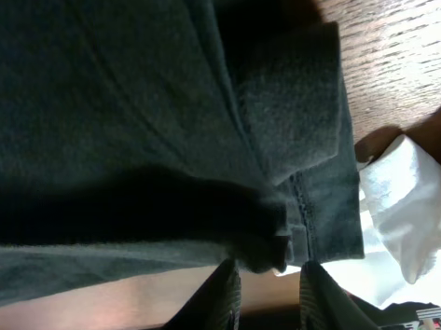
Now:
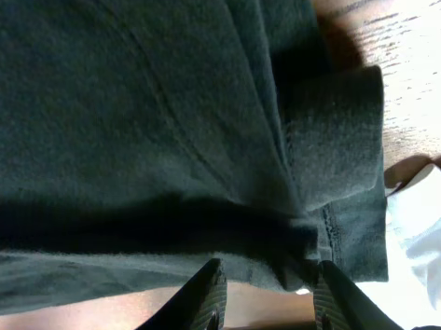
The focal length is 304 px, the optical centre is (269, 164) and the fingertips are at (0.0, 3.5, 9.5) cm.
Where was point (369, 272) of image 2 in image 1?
[345, 250]
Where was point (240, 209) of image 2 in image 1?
[202, 185]
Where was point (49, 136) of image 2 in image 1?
out of view
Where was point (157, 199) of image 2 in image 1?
[112, 176]
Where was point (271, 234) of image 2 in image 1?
[239, 212]
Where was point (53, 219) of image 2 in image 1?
[5, 205]
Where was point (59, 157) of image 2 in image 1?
out of view
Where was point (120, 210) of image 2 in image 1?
[74, 191]
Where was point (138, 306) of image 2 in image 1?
[117, 297]
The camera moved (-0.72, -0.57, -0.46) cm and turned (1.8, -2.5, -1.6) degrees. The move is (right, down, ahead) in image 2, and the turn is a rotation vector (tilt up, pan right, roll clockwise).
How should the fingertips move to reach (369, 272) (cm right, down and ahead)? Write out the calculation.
Same point in image 1: (345, 250)
Lens distortion: small
Without the rotation = (345, 250) rotated by (-1.8, 2.5, 1.6) degrees = (357, 264)
Disparity in x = 357 - 369 = -12 px
Pixels from centre = 357 - 269 = 88 px
Depth = (focal length * move right - pixels from centre * move ahead) / disparity = (304 * (-0.72) - 88 * (-0.46)) / (-12) = (-218.88 - (-40.48)) / (-12) = -178.4 / (-12) = 14.9 cm
Right of the camera = (x - centre x) * depth / focal length = (369 - 269) * 14.9 / 304 = 4.9 cm
Down from the camera = (y - centre y) * depth / focal length = (272 - 164) * 14.9 / 304 = 5.3 cm
Offset = (right, down, depth) - fingertips = (4.9, 5.3, 14.9) - (0.0, 3.5, 9.5) = (4.9, 1.8, 5.4) cm
Between the fingers? no
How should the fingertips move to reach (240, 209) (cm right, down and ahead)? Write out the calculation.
Same point in image 1: (202, 185)
Lens distortion: small
Without the rotation = (202, 185) rotated by (-1.8, 2.5, 1.6) degrees = (215, 193)
Disparity in x = 215 - 240 = -25 px
Pixels from centre = 215 - 269 = -54 px
Depth = (focal length * move right - pixels from centre * move ahead) / disparity = (304 * (-0.72) - (-54) * (-0.46)) / (-25) = (-218.88 - 24.84) / (-25) = -243.72 / (-25) = 9.7 cm
Right of the camera = (x - centre x) * depth / focal length = (240 - 269) * 9.7 / 304 = -0.9 cm
Down from the camera = (y - centre y) * depth / focal length = (209 - 164) * 9.7 / 304 = 1.4 cm
Offset = (right, down, depth) - fingertips = (-0.9, 1.4, 9.7) - (0.0, 3.5, 9.5) = (-0.9, -2.1, 0.2) cm
Between the fingers? maybe
